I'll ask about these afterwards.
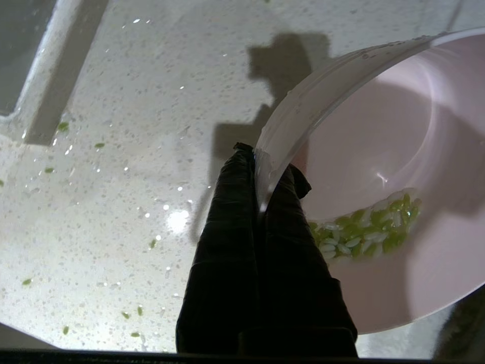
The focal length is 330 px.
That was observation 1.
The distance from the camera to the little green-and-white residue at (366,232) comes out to 17 centimetres.
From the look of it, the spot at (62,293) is 30 centimetres from the camera.
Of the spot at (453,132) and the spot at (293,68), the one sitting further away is the spot at (293,68).
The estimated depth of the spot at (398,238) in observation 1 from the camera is 17 centimetres.
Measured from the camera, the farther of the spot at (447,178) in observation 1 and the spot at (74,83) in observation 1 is the spot at (74,83) in observation 1.
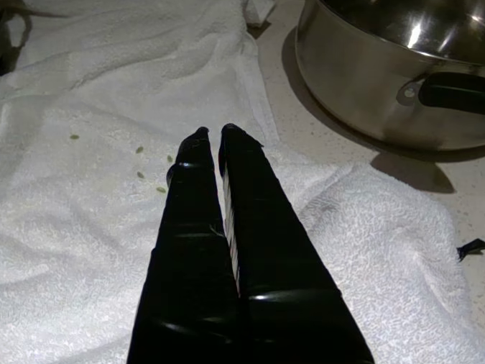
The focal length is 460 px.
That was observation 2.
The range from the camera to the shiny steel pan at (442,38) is 53 centimetres.
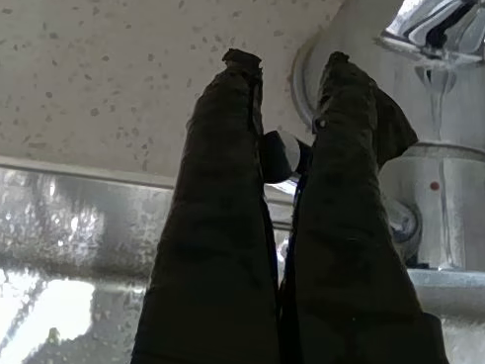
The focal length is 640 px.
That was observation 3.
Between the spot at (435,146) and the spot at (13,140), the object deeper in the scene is the spot at (13,140).
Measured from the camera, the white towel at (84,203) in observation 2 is 36 centimetres away.
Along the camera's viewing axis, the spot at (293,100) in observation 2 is 49 centimetres out.
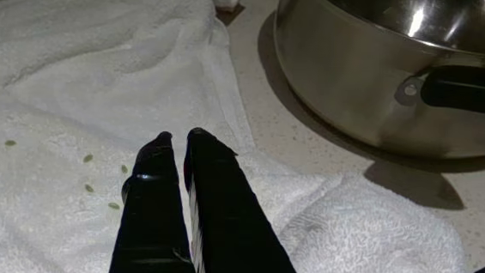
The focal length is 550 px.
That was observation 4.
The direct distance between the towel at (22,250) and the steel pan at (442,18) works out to 44 centimetres.
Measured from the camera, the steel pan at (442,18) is 56 centimetres away.
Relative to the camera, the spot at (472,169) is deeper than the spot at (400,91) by 7 centimetres.
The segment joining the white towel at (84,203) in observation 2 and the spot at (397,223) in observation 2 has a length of 23 centimetres.
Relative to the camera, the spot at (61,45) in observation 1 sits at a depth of 26 centimetres.
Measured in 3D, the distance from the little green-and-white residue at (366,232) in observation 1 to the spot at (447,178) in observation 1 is 5 centimetres.
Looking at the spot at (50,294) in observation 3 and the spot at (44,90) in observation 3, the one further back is the spot at (50,294) in observation 3.
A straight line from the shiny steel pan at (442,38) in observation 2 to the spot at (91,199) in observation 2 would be 42 centimetres long.
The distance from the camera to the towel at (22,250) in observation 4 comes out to 33 centimetres.
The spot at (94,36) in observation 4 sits 50 centimetres from the camera.
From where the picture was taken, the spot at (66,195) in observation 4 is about 37 centimetres away.
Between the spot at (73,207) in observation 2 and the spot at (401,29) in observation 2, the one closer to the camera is the spot at (73,207) in observation 2.
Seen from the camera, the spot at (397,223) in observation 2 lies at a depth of 30 centimetres.
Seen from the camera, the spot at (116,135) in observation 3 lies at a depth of 26 centimetres.
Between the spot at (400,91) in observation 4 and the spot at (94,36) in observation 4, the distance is 26 centimetres.
